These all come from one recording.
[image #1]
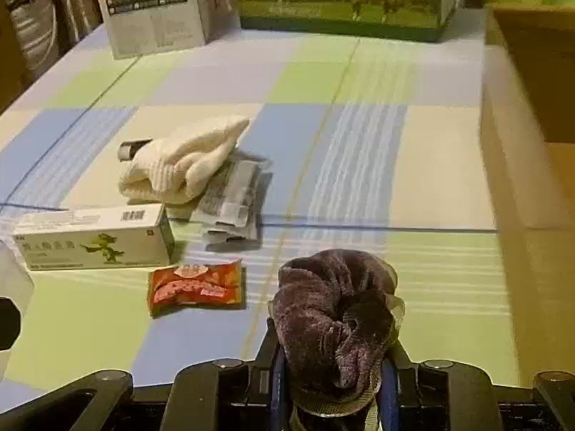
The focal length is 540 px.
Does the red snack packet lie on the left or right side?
Left.
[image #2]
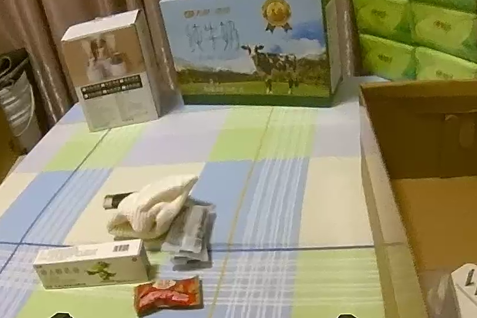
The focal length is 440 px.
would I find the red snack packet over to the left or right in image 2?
Left.
